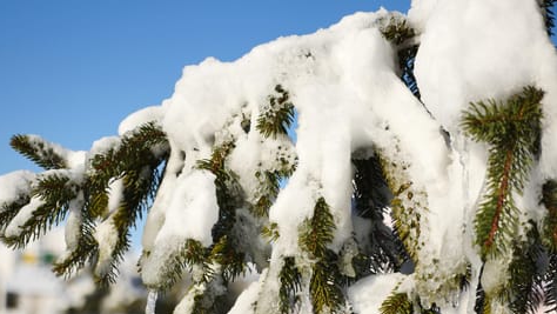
Q: Tell me how far into the scene the pine branch at pixel (x=504, y=162) sits, measured from the camera. A rough figure will do. Reply in plain English.
A: Roughly 87 cm.
